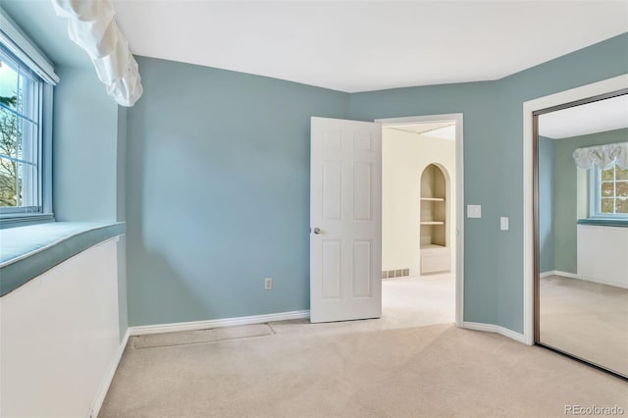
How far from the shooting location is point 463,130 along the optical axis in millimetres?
3373

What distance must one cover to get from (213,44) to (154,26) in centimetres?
43

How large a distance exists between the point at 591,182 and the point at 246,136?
286 centimetres

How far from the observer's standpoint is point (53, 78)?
7.72ft

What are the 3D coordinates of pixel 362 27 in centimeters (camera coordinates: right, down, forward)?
(33, -124, 242)

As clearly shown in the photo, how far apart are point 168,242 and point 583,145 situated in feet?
11.3

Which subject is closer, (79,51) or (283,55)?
(79,51)

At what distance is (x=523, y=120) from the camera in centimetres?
303

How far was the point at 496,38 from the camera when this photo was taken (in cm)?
252

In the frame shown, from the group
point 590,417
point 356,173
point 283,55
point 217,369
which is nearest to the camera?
point 590,417

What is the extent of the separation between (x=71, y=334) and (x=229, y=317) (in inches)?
73.4

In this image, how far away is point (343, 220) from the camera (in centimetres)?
352

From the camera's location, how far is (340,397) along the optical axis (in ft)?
6.82

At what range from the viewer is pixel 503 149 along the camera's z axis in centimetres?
321

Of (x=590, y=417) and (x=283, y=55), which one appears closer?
(x=590, y=417)

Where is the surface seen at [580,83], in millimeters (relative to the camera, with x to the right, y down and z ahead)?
(1959, -920, 2600)

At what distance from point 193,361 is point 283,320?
3.58ft

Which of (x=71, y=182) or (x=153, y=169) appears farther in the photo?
(x=153, y=169)

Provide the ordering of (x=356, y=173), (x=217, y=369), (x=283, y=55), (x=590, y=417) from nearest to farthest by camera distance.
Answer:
(x=590, y=417), (x=217, y=369), (x=283, y=55), (x=356, y=173)

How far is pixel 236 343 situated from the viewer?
9.36 feet

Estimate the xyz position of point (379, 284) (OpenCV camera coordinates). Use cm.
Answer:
(67, 77, 363)

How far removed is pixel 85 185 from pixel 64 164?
0.64 ft

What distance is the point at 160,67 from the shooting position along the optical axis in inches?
119
